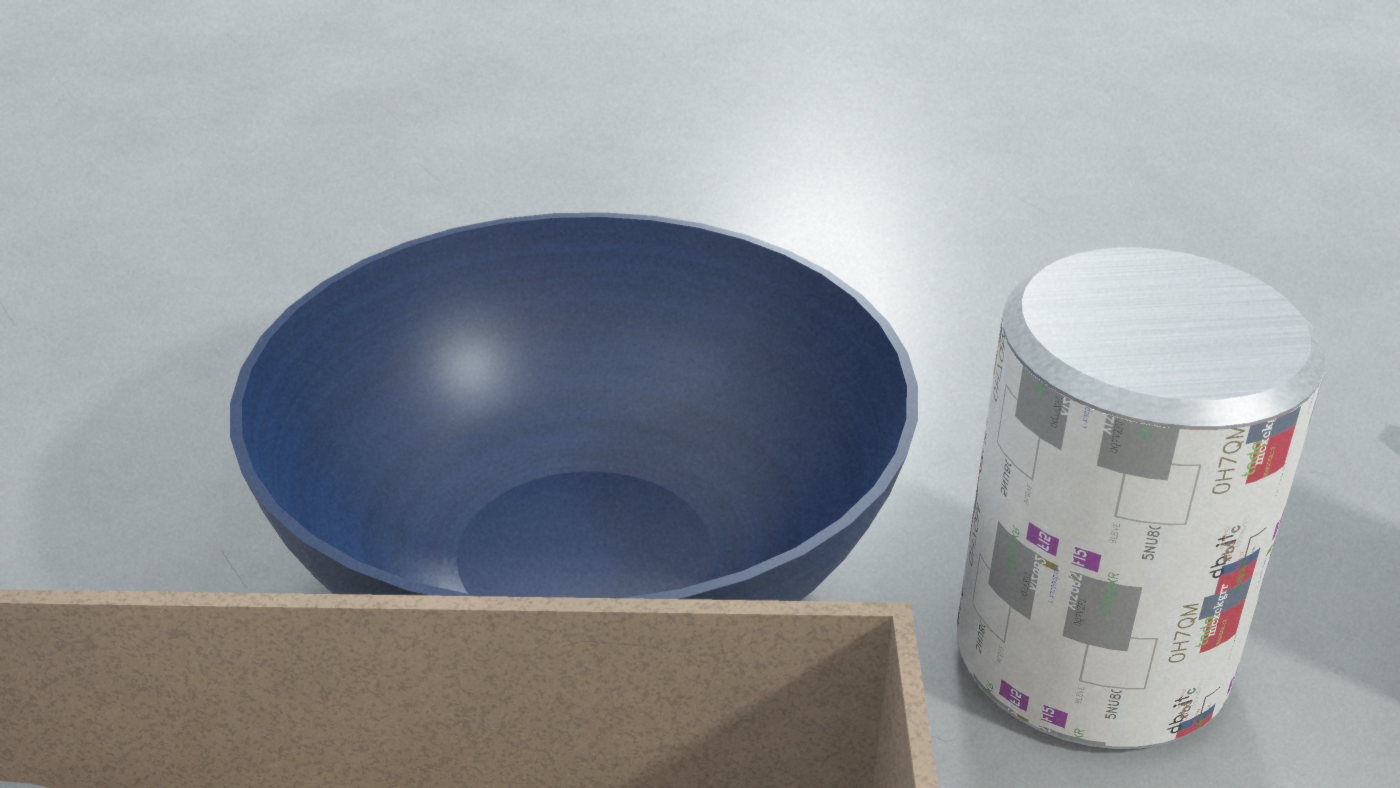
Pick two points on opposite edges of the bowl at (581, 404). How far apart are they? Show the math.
Actual span ≈ 18.0 cm
Endpoints: (231, 399), (917, 409)
Apparent span = sqrt((917 - 231)^2 + (409 - 399)^2) = 686 px
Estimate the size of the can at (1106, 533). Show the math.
Actual span ≈ 12.6 cm
Endpoints: (1048, 733), (1189, 254)
Apparent span = sqrt((1189 - 1048)^2 + (733 - 254)^2) = 499 px
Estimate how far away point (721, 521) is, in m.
0.47
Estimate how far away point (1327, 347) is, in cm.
56.2
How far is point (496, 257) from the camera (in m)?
0.50
